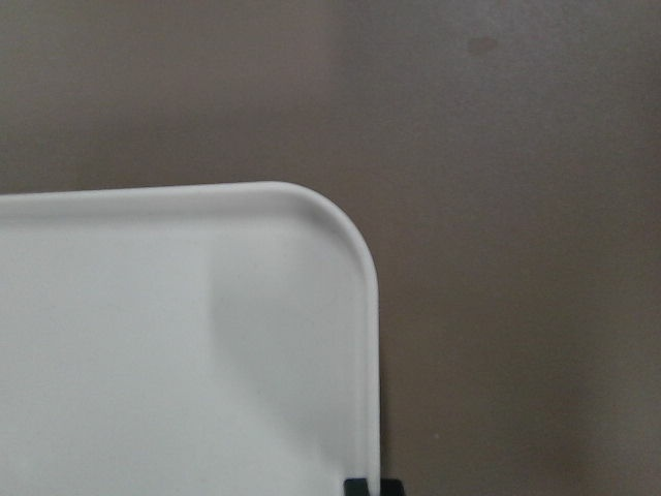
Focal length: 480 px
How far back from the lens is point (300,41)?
24.6 centimeters
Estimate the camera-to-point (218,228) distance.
22.3 centimeters
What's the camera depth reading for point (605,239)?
21.0 centimeters
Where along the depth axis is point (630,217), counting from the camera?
20.7 centimeters
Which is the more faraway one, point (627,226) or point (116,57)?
point (116,57)
